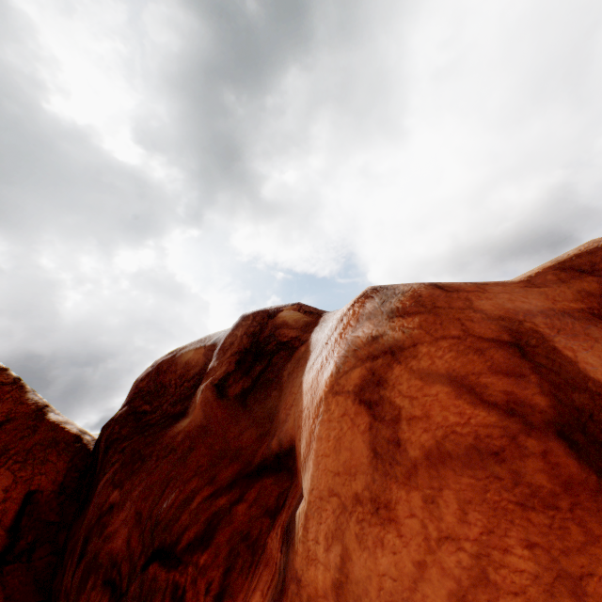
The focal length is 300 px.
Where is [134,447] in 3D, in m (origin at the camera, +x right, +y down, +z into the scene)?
(-4.73, 4.16, 8.57)

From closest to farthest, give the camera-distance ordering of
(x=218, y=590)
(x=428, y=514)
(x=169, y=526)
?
(x=428, y=514) → (x=218, y=590) → (x=169, y=526)

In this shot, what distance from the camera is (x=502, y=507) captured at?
2268 millimetres

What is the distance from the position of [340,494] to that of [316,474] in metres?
0.39

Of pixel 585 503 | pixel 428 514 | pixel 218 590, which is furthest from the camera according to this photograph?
pixel 218 590

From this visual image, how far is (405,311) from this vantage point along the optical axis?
13.9 ft

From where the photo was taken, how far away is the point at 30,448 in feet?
32.0

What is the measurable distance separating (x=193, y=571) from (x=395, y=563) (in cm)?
339

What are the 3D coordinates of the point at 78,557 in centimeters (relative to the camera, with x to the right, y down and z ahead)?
(-536, 617, 725)

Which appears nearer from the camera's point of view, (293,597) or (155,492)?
(293,597)

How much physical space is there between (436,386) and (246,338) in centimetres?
618

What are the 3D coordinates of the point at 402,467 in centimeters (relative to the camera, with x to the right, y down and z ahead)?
(96, 157, 285)

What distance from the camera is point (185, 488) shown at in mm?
5488

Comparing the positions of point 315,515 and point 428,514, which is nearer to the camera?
point 428,514

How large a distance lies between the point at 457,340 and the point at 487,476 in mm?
1438

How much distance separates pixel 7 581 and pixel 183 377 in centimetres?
661

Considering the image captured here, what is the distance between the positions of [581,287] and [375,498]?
4.09m

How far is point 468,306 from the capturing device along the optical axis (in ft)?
13.4

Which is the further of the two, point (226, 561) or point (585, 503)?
point (226, 561)

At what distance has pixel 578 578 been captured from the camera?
6.20 ft

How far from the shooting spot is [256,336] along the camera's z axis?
8.40m

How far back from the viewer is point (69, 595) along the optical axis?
7035 mm

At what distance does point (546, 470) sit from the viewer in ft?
7.23
